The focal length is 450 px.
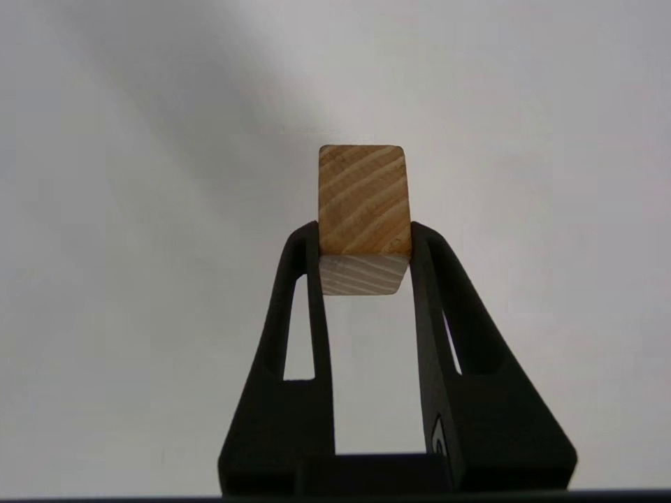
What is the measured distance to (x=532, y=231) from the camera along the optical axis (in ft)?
0.880

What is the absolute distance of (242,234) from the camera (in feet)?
0.797

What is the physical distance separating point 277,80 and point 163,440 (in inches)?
8.85

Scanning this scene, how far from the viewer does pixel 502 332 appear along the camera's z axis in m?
0.291

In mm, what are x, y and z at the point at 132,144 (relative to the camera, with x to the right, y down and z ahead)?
(-99, -52, 220)

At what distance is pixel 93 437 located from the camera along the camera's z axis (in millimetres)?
272

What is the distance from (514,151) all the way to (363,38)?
0.338 ft

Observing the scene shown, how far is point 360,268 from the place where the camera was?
128 millimetres

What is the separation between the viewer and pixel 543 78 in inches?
9.40

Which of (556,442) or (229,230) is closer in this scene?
(556,442)

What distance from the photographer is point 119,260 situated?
238 mm

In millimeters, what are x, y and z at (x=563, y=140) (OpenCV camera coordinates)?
(128, -62, 252)

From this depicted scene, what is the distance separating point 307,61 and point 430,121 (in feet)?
0.230

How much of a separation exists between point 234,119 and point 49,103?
8.4cm

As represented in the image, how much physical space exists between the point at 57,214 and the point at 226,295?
9.4 cm

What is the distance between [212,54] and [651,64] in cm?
23.2

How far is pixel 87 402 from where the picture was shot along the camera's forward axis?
0.263 metres

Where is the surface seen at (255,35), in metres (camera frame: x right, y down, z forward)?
(-0.037, -0.101, 0.212)

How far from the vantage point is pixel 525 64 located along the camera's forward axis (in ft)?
0.770

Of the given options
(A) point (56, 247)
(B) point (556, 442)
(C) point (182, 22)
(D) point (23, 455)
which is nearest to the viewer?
(B) point (556, 442)

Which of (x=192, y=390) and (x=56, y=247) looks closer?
(x=56, y=247)

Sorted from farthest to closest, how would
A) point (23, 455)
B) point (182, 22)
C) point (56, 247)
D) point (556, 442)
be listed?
point (23, 455), point (56, 247), point (182, 22), point (556, 442)
